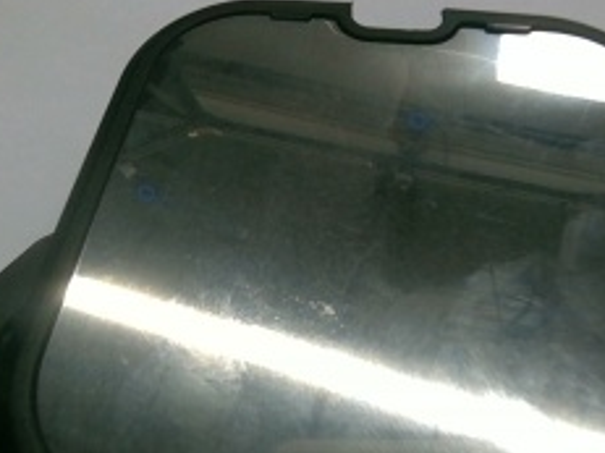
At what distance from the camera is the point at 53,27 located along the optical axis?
215mm

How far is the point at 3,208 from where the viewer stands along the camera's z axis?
173 millimetres

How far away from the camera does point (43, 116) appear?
0.629ft

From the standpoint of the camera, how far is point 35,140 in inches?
7.34

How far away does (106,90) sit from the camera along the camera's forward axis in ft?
0.64

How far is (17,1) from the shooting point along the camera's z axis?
224 mm
